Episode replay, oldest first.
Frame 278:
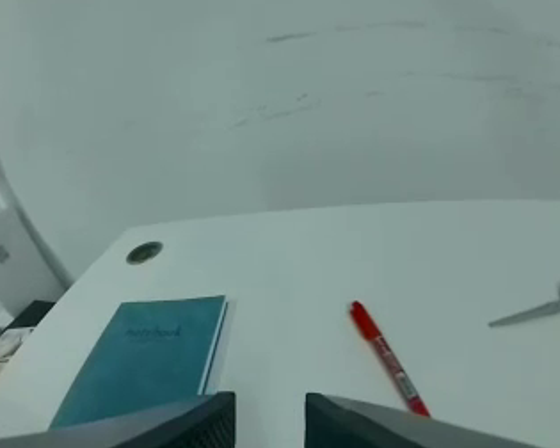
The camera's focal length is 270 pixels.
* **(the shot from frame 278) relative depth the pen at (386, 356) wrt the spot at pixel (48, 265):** -30.4 inches
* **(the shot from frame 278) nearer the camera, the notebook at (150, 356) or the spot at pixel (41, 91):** the notebook at (150, 356)
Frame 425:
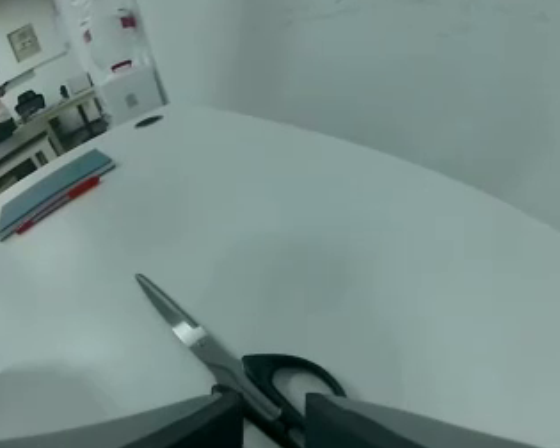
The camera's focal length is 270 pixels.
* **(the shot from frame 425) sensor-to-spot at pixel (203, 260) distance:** 8.1 inches
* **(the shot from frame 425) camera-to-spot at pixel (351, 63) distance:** 19.0 inches
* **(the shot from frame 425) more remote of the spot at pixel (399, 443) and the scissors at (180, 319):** the scissors at (180, 319)
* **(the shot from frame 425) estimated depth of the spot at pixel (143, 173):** 13.7 inches
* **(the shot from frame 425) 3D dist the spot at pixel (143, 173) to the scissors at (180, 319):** 10.2 inches
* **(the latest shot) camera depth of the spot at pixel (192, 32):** 33.0 inches
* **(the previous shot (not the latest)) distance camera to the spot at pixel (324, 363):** 8.6 inches
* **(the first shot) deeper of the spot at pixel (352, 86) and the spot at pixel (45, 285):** the spot at pixel (45, 285)
